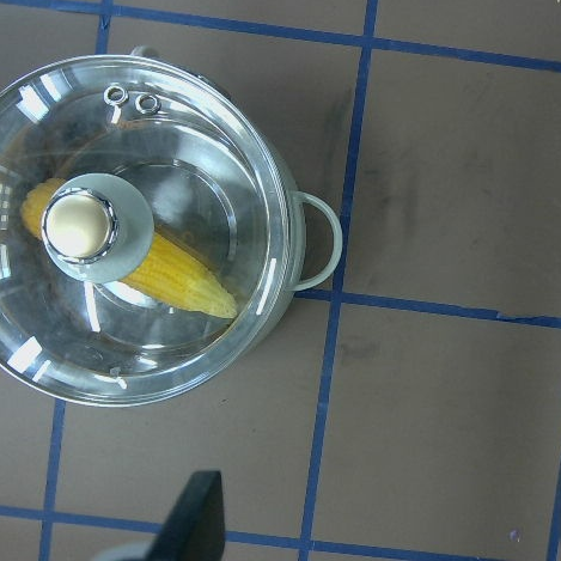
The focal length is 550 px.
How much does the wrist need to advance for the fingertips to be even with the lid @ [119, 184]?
19.4cm
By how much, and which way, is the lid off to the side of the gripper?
left by 15.4cm
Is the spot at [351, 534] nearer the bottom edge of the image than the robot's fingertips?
yes
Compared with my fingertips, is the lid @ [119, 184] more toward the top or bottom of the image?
top
